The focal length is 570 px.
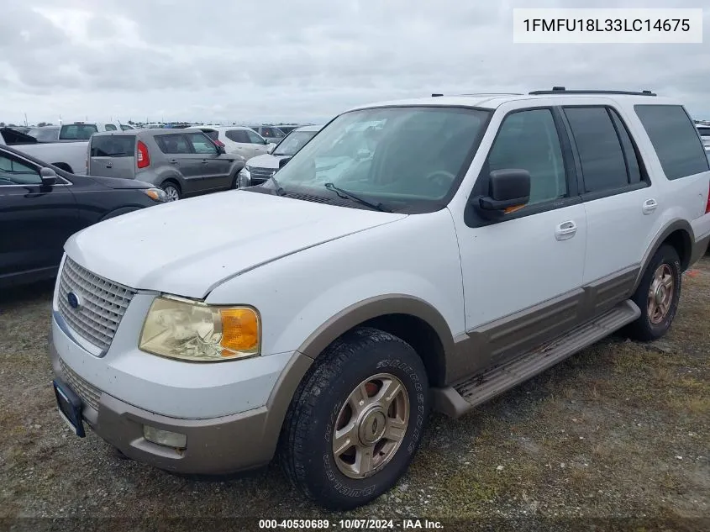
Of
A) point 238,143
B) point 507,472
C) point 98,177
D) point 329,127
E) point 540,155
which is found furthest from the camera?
point 238,143

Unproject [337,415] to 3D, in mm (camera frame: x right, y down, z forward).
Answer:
(-74, 624, 2391)

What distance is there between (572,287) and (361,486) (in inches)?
72.0

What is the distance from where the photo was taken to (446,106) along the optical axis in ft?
11.1

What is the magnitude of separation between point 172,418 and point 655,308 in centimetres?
394

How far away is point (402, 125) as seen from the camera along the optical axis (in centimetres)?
345

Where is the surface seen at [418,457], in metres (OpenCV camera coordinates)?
(0.33, 1.01, 3.03)

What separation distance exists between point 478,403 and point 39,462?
2292 millimetres

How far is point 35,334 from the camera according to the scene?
15.5ft

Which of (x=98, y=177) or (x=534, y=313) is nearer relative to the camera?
(x=534, y=313)

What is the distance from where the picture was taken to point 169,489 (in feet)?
9.12

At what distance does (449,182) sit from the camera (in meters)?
2.95

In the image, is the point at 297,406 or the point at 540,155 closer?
the point at 297,406

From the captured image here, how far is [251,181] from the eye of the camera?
10.6 meters

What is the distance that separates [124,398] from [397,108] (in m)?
2.38

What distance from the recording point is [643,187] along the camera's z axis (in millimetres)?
4082

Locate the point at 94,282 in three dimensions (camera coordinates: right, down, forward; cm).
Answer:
(-114, 7, 251)

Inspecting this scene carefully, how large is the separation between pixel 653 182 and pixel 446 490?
9.15 ft

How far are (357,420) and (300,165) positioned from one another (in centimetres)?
189

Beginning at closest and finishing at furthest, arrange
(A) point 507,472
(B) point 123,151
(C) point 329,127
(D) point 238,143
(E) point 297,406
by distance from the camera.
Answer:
(E) point 297,406, (A) point 507,472, (C) point 329,127, (B) point 123,151, (D) point 238,143

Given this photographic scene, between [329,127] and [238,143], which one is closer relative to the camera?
[329,127]

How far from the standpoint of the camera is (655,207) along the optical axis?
4.16 m

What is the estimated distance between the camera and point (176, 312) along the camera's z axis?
219cm
